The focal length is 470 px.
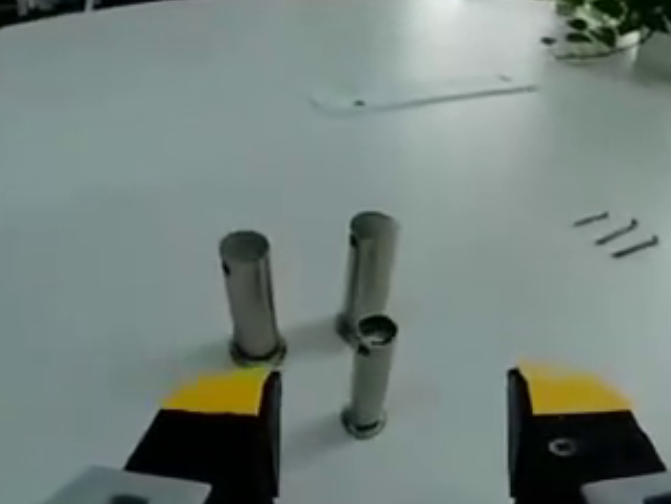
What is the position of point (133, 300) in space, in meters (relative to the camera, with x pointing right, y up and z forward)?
(-0.107, -0.029, 0.229)

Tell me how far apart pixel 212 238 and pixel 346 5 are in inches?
27.93

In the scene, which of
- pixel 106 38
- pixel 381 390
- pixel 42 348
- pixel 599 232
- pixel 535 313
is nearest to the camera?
pixel 381 390

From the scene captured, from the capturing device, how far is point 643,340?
21.9 cm

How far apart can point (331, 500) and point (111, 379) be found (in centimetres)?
10.9

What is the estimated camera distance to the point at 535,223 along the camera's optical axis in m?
0.300

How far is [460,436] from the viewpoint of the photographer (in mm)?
184

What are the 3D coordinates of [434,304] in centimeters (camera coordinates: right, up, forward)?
(5.2, -2.9, 24.3)

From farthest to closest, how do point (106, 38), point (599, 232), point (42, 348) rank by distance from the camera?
point (106, 38)
point (599, 232)
point (42, 348)

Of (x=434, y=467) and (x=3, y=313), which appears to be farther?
(x=3, y=313)

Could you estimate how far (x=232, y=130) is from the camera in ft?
1.236

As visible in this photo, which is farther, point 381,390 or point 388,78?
point 388,78

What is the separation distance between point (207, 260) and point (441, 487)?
0.169 metres

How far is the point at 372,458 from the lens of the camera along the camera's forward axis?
17.6 centimetres

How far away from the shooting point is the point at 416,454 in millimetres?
178

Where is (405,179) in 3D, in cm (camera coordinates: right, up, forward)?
(5.1, 5.3, 33.4)

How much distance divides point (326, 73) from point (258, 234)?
0.372m

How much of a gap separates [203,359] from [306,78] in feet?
1.181

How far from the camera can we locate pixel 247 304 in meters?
0.183

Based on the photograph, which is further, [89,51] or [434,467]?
[89,51]

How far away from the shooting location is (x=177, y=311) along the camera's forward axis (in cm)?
22.7

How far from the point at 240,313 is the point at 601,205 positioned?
28.4 centimetres

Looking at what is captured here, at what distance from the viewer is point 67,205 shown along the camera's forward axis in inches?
11.10
